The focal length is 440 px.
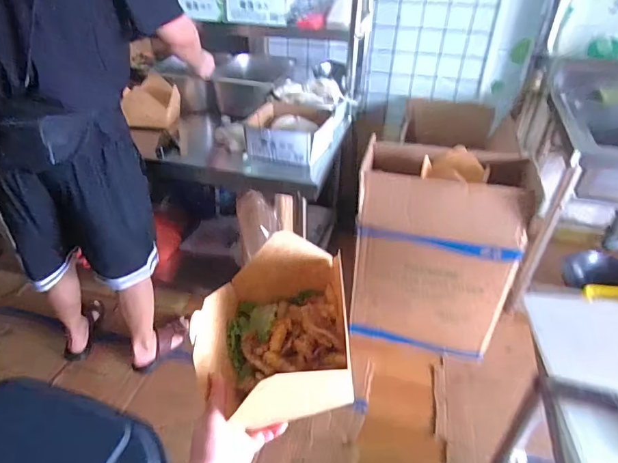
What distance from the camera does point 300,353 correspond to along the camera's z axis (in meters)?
0.57

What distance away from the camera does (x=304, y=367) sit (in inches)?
22.24

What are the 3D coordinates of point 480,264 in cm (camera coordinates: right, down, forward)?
(53.4, 10.4, 139.7)

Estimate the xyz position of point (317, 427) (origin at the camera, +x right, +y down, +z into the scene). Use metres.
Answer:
(0.026, 0.639, 1.419)

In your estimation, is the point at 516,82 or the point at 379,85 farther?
the point at 379,85

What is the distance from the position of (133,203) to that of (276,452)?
870 mm

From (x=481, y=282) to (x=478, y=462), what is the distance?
56.1 cm

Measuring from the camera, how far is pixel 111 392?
5.054 feet

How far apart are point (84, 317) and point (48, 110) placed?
2.950 ft

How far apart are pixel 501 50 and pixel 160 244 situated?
63.46 inches

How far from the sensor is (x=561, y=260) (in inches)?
79.11

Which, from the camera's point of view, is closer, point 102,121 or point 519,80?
point 102,121

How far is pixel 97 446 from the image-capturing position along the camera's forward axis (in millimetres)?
709

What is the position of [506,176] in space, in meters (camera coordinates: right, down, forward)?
(0.597, -0.167, 1.356)

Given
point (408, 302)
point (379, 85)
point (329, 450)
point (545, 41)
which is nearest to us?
point (329, 450)

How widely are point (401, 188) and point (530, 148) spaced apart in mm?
924

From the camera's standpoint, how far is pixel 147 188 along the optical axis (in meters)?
1.18

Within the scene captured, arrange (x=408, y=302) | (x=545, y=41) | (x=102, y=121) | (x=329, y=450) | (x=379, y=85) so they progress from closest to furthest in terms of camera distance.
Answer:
(x=102, y=121) → (x=329, y=450) → (x=408, y=302) → (x=545, y=41) → (x=379, y=85)

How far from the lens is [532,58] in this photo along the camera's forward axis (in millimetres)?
1794

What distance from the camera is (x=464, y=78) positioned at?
1.99 metres

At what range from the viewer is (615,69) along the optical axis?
1.81 m

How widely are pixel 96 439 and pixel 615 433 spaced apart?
786 millimetres

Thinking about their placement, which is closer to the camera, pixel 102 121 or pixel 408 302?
pixel 102 121
